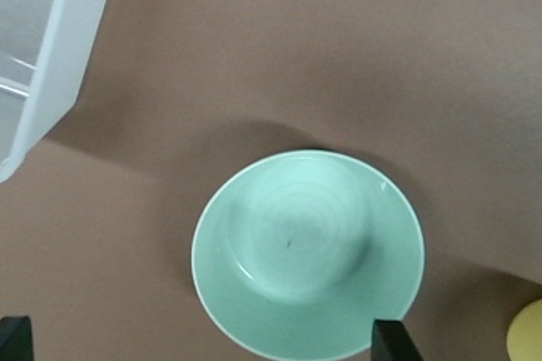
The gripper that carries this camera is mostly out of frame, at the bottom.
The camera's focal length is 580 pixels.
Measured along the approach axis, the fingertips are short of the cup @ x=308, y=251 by 179 millimetres.
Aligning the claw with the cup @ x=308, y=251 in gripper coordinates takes 52 millimetres right and 23 millimetres down.
